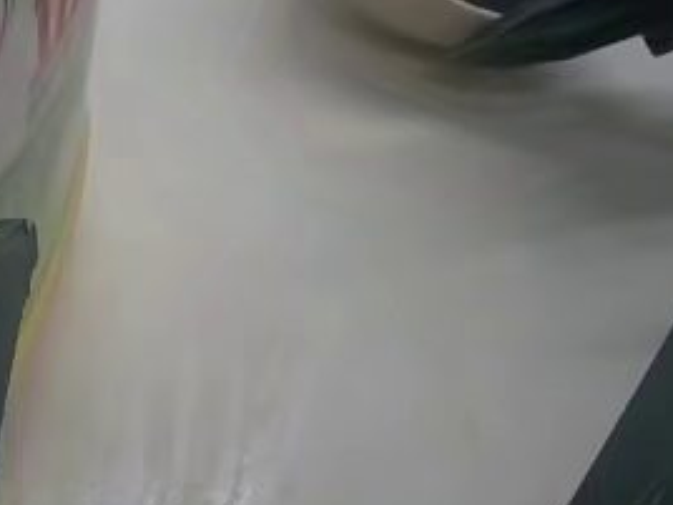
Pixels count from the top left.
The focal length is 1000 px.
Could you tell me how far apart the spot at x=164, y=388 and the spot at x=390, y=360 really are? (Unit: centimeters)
6.3 cm
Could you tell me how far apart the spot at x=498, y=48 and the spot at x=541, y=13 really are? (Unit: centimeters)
1.9 cm
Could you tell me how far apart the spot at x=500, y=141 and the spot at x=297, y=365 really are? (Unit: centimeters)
12.9 cm
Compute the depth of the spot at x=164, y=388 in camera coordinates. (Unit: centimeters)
25.2 cm
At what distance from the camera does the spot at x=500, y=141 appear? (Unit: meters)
0.352 m
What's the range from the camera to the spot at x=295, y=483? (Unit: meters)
0.245 m
